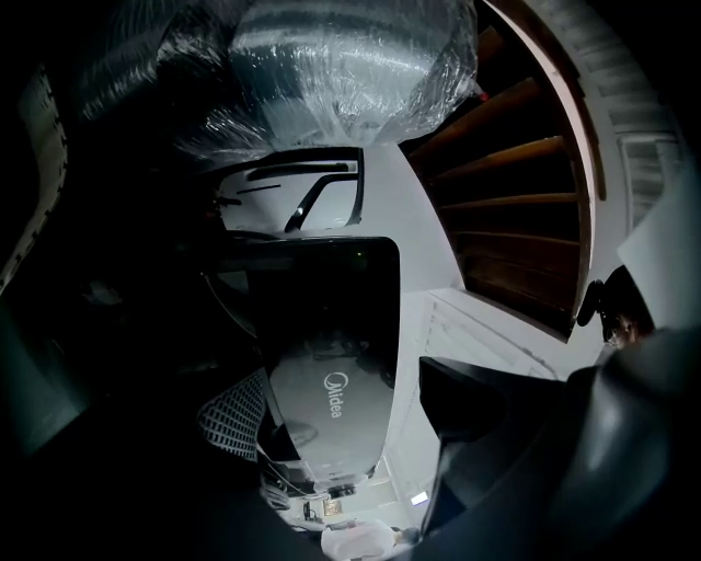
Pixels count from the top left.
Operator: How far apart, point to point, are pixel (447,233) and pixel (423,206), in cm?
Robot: It's about 38.8 cm.
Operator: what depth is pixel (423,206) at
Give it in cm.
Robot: About 144.1 cm.
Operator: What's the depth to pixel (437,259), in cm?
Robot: Pixel (437,259) sits about 164.2 cm away.
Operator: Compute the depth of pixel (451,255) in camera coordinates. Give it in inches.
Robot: Maybe 64.4 in.
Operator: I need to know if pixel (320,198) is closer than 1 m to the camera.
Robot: Yes.
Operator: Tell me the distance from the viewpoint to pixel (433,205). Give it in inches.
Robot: Maybe 56.3 in.
